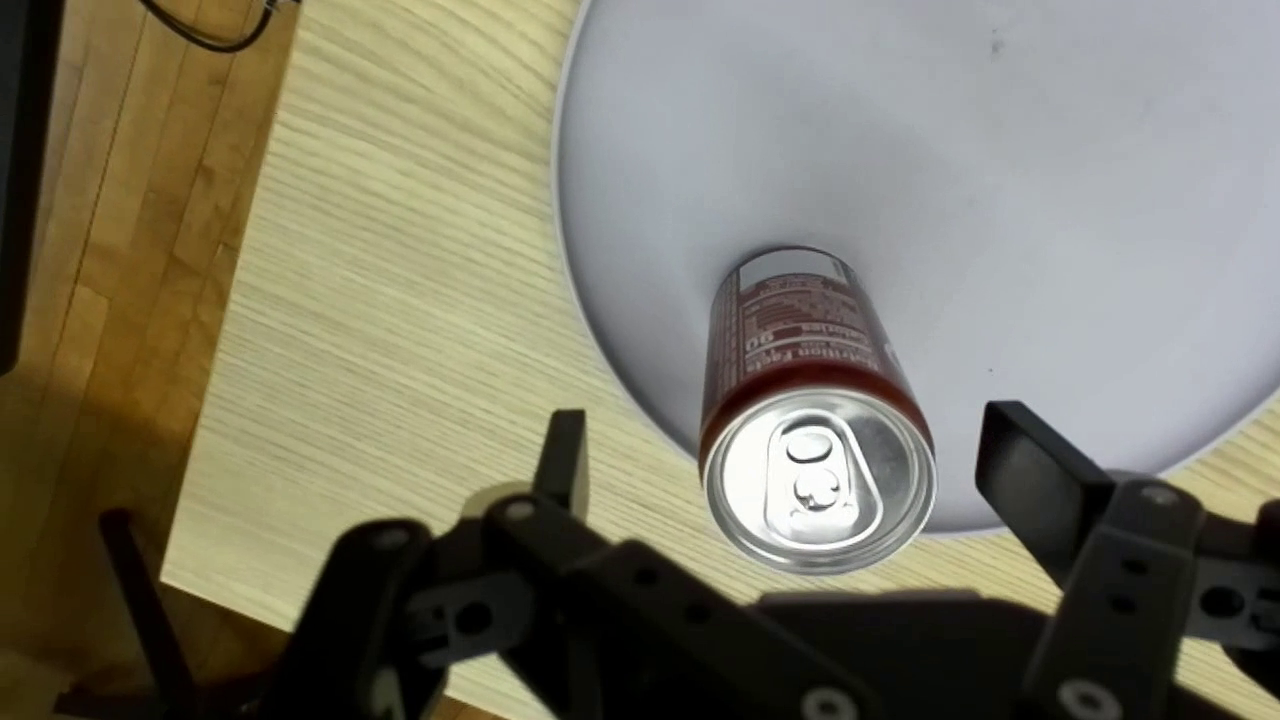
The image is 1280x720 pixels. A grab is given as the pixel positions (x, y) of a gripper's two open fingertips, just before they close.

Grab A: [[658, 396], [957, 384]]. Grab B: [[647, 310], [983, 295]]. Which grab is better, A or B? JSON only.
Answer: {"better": "A", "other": "slips"}

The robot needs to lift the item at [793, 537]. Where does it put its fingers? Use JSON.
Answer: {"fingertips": [[668, 445], [950, 393]]}

